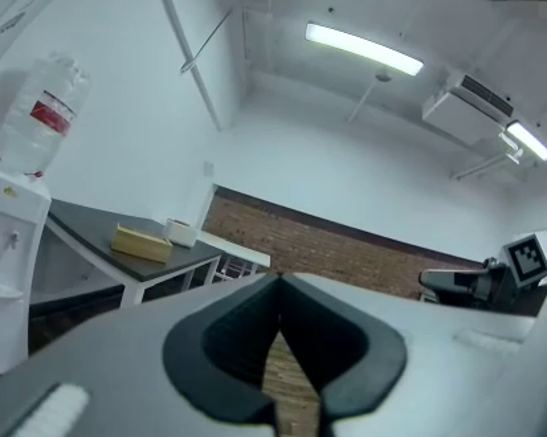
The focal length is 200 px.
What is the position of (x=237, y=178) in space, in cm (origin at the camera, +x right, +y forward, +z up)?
(-47.3, 256.5, 52.3)

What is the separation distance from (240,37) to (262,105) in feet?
3.470

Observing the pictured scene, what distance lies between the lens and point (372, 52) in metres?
1.313

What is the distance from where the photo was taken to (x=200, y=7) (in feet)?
3.139

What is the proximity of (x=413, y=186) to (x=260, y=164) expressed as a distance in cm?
231.0

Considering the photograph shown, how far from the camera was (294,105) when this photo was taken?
2.674m

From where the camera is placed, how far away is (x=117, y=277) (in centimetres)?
55.9

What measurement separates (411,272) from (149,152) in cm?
349.0

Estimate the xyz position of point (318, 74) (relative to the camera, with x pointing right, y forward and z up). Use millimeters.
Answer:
(613, 2206, 1905)

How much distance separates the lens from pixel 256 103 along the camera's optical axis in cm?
266.1

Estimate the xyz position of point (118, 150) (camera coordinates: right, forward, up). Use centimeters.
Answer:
(-100.9, 105.7, 40.1)

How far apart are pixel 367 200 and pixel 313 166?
0.890 metres

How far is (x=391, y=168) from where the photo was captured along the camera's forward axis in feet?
8.636

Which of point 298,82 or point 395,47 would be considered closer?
point 395,47

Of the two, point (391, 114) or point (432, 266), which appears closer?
point (391, 114)

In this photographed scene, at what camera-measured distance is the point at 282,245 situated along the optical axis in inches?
103.97

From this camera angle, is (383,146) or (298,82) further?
(383,146)

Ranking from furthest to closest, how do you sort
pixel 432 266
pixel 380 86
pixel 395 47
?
pixel 432 266 → pixel 380 86 → pixel 395 47

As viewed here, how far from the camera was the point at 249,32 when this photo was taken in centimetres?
172.4

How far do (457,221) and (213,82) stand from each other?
4002 mm

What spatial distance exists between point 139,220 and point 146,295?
81.4 cm

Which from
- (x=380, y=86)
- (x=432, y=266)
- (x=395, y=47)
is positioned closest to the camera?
(x=395, y=47)

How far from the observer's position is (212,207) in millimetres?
2666
